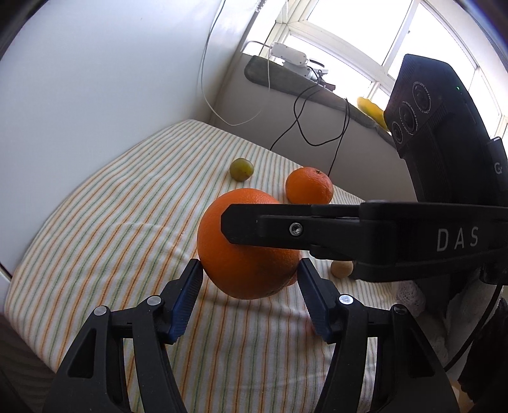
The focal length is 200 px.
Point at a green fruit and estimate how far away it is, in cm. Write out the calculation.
Position in the image: (240, 169)
Edges: (232, 178), (249, 161)
Size in pixels = √((249 - 232)² + (178 - 161)²) = 24 px
True size ≈ 3.3 cm
Depth = focal length × true size / size in pixels = 200 × 3.3 / 24 = 27.5 cm
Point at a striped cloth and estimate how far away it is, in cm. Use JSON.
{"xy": [122, 237], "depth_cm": 14.2}
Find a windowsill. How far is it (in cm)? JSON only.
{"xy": [284, 81], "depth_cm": 45.1}
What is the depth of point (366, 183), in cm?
59.5
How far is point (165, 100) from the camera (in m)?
0.263
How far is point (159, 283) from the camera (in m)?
0.130
